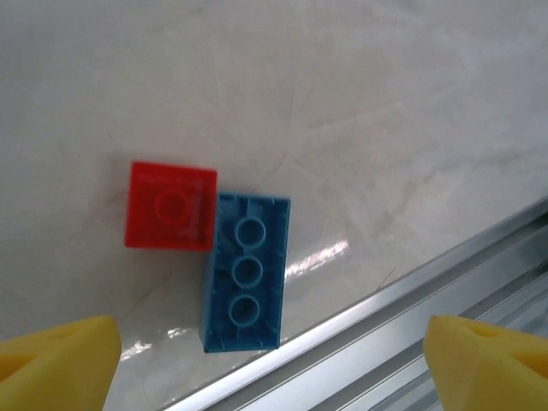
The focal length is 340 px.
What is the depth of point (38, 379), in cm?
6.2
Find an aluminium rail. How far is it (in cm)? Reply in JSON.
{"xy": [411, 317], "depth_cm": 19.0}
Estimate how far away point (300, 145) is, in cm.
16.6
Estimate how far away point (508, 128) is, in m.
0.21
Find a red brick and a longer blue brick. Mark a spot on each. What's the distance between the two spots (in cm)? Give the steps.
Red brick: at (171, 205), depth ≈ 12.7 cm
Longer blue brick: at (246, 272), depth ≈ 13.7 cm
Gap in the image plane ≈ 3.9 cm
Depth gap = 13.7 - 12.7 = 1.0 cm
Total distance = √(gap in the image plane² + depth gap²) = √(3.9² + 1.0²) = 4.0 cm
